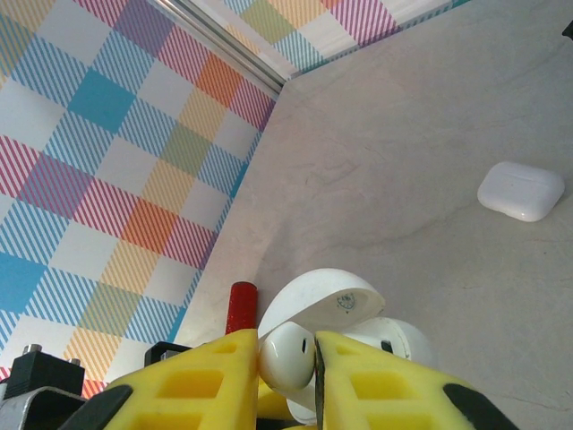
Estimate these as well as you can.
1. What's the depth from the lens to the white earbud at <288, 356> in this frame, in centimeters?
8.2 centimeters
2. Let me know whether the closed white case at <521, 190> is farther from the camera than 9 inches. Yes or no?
yes
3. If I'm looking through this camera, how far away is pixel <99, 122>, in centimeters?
64.2 centimeters
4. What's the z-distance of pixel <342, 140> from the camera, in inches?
21.2 inches
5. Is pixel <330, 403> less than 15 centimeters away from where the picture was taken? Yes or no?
yes
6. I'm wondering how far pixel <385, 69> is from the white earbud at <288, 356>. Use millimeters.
539 millimeters
